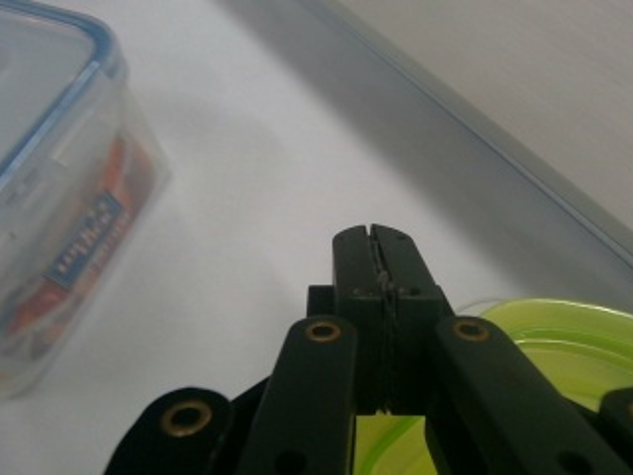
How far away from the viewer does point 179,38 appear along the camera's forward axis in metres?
0.236

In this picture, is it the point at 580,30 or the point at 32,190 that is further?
the point at 580,30

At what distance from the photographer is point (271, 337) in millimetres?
158

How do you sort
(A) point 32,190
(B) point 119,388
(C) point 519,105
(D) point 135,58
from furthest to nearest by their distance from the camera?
1. (D) point 135,58
2. (C) point 519,105
3. (B) point 119,388
4. (A) point 32,190

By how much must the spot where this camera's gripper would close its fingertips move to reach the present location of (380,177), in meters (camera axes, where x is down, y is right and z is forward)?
(-0.033, 0.015, 0.075)

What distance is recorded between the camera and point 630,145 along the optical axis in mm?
167

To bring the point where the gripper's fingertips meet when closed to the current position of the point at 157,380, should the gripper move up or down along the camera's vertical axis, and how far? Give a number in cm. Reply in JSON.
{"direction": "down", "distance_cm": 4.4}

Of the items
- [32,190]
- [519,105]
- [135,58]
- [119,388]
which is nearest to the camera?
[32,190]

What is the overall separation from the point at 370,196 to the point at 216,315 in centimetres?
7.9

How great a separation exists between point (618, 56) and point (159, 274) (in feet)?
0.734

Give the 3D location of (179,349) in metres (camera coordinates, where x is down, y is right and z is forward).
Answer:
(0.041, -0.050, 0.159)

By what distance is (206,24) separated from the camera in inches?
9.46

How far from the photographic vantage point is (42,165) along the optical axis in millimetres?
120

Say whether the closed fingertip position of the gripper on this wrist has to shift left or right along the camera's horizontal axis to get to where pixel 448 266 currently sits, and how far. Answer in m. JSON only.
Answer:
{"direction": "right", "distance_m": 0.039}

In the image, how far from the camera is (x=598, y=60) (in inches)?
7.49

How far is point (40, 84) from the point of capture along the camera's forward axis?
12.6 centimetres

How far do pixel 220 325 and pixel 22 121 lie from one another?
0.089 m

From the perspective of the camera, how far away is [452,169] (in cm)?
18.7

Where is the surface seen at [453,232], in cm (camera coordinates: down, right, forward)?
(-0.2, 5.6, 17.3)

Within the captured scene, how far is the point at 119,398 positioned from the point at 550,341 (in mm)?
144

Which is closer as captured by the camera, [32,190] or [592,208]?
[32,190]

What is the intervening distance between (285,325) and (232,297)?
0.078ft

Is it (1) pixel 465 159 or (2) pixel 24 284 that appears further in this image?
(1) pixel 465 159

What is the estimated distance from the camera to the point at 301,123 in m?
0.204

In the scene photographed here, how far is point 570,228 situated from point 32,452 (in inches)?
8.36

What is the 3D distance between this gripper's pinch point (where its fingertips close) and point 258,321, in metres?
0.065

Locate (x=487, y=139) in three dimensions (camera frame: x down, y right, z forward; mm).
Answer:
(-43, 75, 186)
